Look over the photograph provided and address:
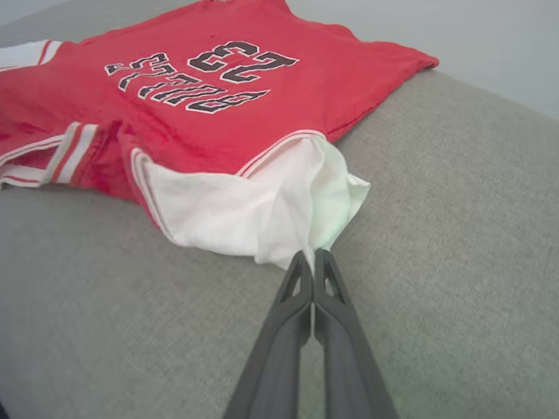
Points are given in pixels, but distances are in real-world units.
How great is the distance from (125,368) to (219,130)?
17.2 cm

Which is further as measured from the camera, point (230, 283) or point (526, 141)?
point (526, 141)

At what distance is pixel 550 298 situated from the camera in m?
0.167

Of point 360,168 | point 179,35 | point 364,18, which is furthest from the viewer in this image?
point 364,18

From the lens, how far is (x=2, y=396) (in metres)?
0.175

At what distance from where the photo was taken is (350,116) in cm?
26.1

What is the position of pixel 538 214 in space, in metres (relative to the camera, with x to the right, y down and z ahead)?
(0.194, 0.004, 0.200)

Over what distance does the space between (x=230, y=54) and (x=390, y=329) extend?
0.313 m

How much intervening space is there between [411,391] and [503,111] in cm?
28.2

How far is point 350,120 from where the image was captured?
0.851 ft

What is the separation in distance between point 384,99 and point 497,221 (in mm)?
155

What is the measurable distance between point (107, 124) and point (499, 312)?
0.304 m

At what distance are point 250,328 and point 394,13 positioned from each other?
562 millimetres

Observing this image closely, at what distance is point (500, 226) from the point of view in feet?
0.644

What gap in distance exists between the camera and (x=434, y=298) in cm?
17.4

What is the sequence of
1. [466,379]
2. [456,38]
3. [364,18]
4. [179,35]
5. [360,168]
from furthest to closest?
[364,18]
[456,38]
[179,35]
[360,168]
[466,379]

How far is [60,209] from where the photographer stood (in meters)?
0.247

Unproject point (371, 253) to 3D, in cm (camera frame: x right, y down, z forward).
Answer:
(6.2, 3.0, 19.4)

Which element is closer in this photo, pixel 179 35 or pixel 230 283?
pixel 230 283

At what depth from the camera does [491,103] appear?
0.932 feet

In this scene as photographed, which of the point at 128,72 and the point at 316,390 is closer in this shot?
the point at 316,390

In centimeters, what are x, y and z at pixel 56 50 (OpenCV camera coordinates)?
(-23.3, -16.6, 32.3)

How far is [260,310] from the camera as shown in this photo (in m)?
0.184
